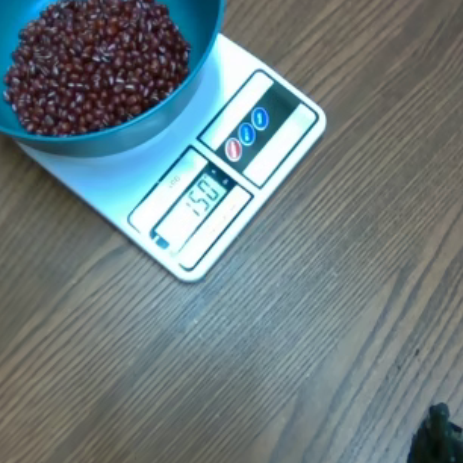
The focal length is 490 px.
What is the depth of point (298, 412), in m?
0.31
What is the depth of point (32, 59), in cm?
31.7
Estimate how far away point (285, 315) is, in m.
0.33
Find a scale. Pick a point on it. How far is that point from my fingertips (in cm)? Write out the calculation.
Where the fingertips would meet: at (178, 440), depth ≈ 9.5 cm
Scale: at (179, 191), depth ≈ 32.6 cm
Ahead = object depth - fingertip depth = 32.6 - 9.5 = 23.1 cm
Right of the fingertips ≈ -0.2 cm
Down from the fingertips ≈ -8.3 cm
Total distance = sqrt(ahead^2 + right^2 + down^2) = sqrt(23.1^2 + (-0.2)^2 + (-8.3)^2) = 24.5 cm
